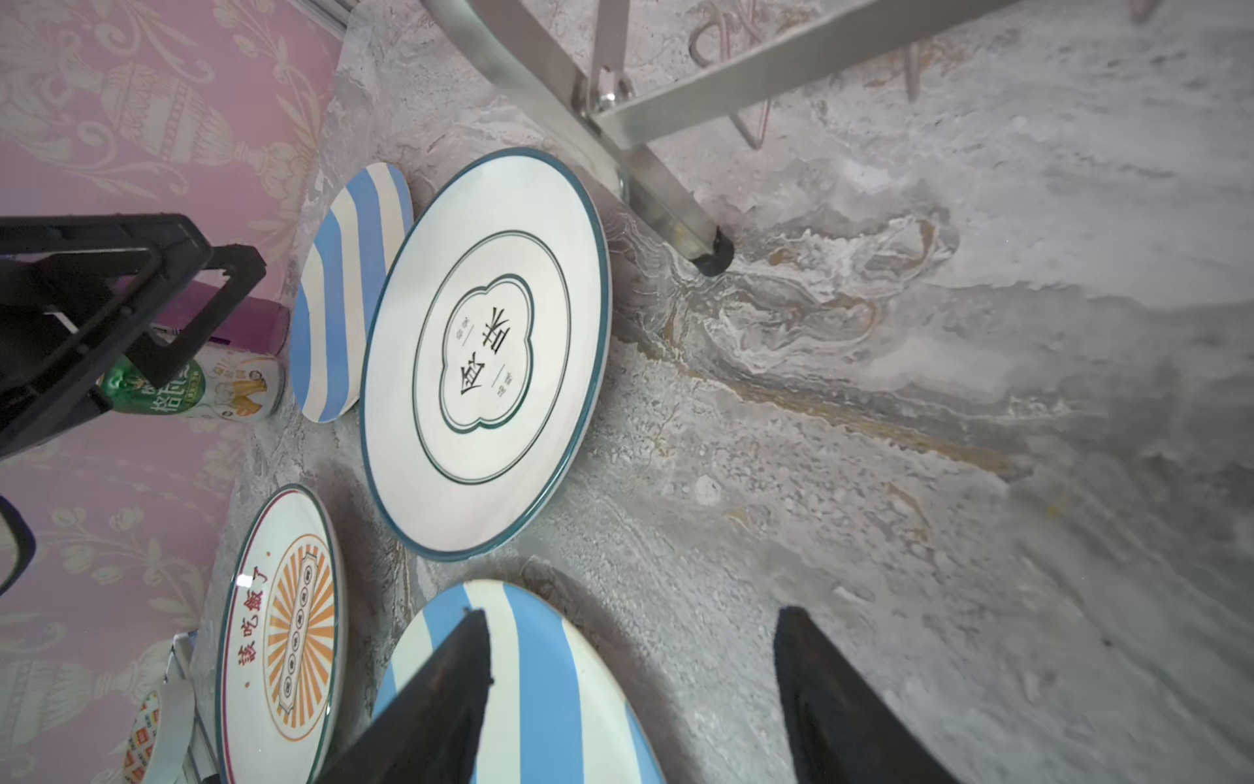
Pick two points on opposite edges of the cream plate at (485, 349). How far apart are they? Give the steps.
Actual size ≈ 21.7 cm
Edge pixels: (425, 555), (546, 154)
Size in pixels = sqrt((546 - 425)^2 + (555 - 154)^2) = 419 px
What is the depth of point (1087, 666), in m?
0.123
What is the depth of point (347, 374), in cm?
40.2
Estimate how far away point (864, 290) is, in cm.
17.0
